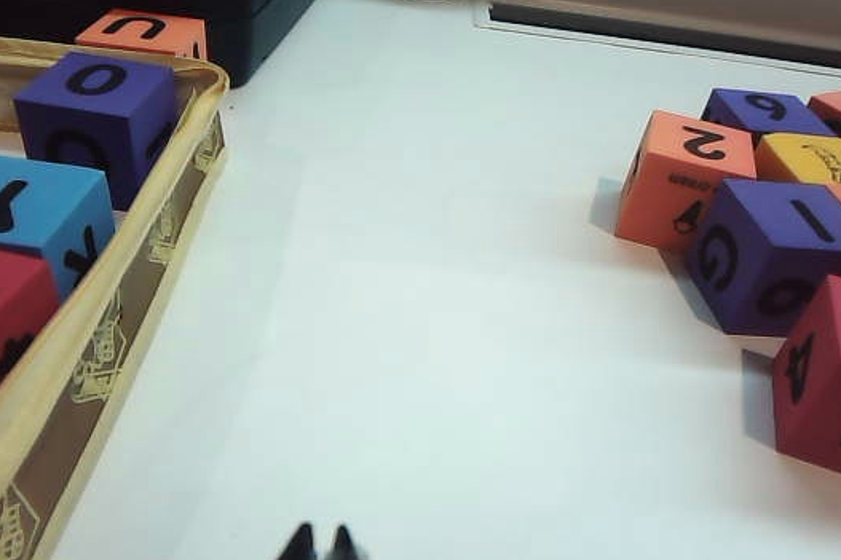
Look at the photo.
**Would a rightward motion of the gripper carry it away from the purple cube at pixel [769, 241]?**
No.

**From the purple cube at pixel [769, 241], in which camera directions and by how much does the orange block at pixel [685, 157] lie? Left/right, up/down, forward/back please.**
Left: 0.6 inches, up: 1.6 inches and forward: 1.8 inches.

